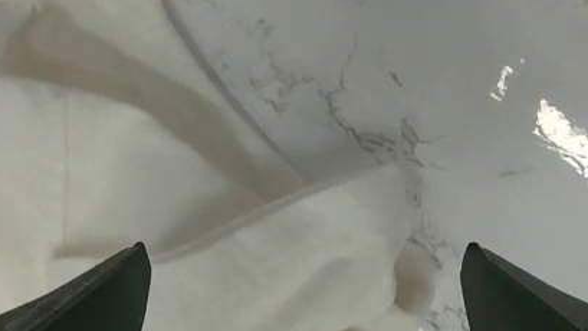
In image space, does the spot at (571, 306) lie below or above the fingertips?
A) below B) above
A

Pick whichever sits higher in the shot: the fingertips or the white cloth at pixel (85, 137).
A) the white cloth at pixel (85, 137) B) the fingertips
A

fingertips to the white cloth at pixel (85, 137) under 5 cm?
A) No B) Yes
A

